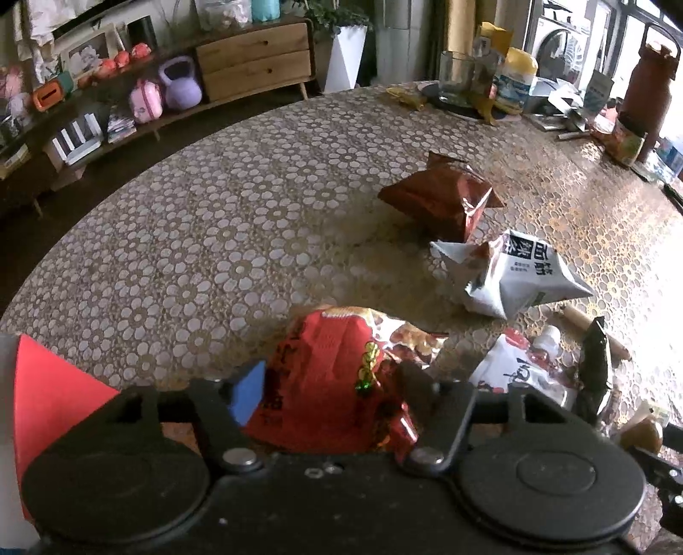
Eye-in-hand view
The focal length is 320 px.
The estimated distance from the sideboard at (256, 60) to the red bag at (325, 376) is 1470 mm.
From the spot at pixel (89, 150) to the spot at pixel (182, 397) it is 1705 mm.
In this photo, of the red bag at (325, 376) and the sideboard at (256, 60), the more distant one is the sideboard.
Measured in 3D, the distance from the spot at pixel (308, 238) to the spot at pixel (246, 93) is 1355 mm.
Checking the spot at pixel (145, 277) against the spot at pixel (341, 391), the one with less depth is the spot at pixel (341, 391).
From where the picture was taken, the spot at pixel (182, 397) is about 87 mm away.
